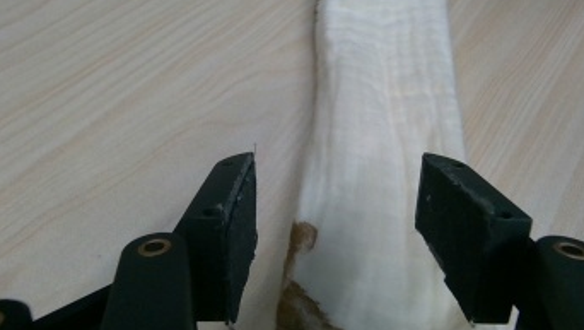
<question>Depth reading at pixel [26, 79]? Round it.</question>
<answer>17 centimetres.</answer>
<question>Depth reading at pixel [490, 70]? Round it.</question>
<answer>20 centimetres.</answer>
<question>Depth reading at the cloth at [386, 125]? Round it.</question>
<answer>18 centimetres.</answer>
<question>Depth reading at pixel [224, 235]? Round it.</question>
<answer>7 centimetres.</answer>
<question>Depth reading at pixel [525, 16]? Round it.</question>
<answer>22 centimetres.</answer>
<question>Depth reading at pixel [151, 257]? Round it.</question>
<answer>6 centimetres.</answer>
